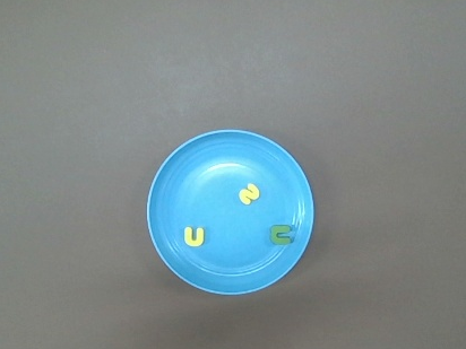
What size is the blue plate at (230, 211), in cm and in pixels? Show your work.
True span ≈ 19.8 cm
Edges: (146, 212), (313, 212)
Span in the image = 313 − 146 = 167 px
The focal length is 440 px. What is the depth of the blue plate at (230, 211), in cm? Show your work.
Distance from the camera = focal length × true span ÷ span in the image = 440 × 19.8 ÷ 167 = 52.2 cm
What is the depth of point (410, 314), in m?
0.571
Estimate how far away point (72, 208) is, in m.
0.541
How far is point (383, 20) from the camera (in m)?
0.506
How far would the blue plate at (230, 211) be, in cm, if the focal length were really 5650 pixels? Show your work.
Distance from the camera = focal length × true span ÷ span in the image = 5650 × 19.8 ÷ 167 = 669.9 cm
